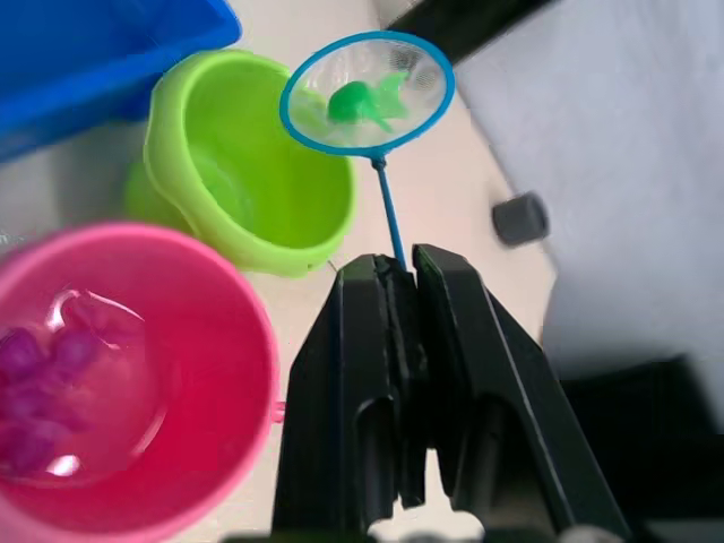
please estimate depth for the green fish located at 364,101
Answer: I'd estimate 188 mm.
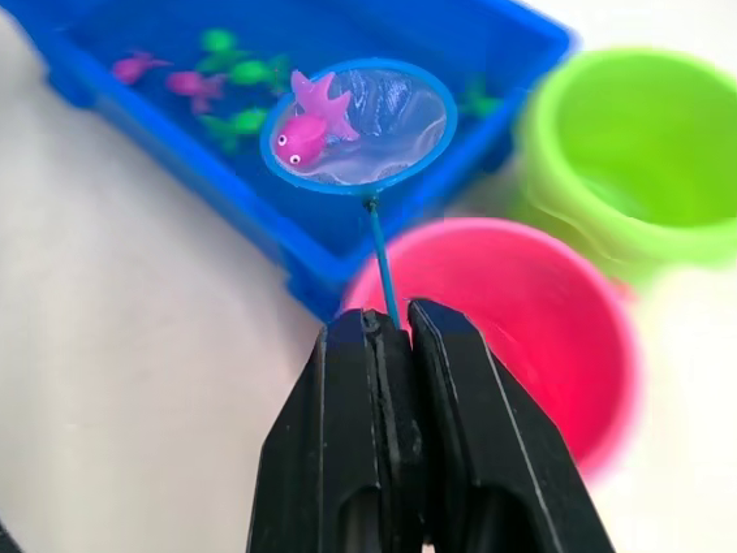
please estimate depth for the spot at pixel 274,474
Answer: I'd estimate 59 mm.
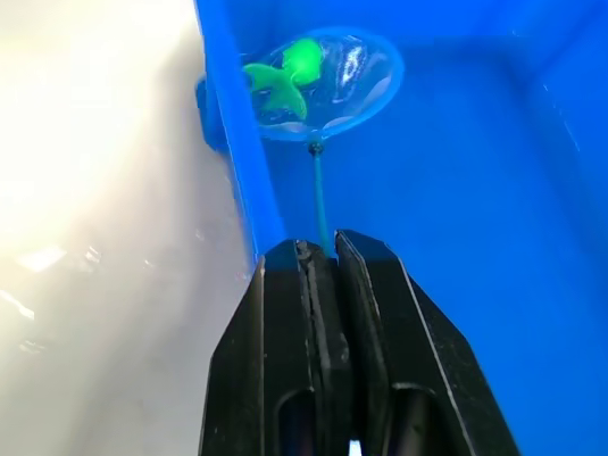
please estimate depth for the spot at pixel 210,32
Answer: I'd estimate 151 mm.
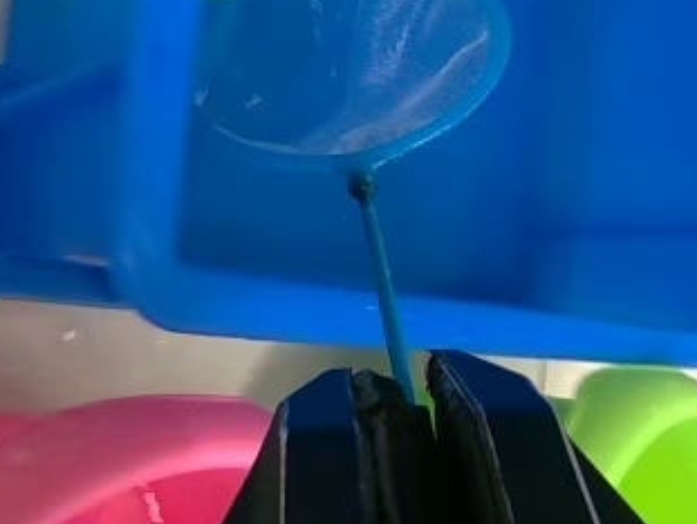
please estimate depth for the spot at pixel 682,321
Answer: I'd estimate 241 mm.
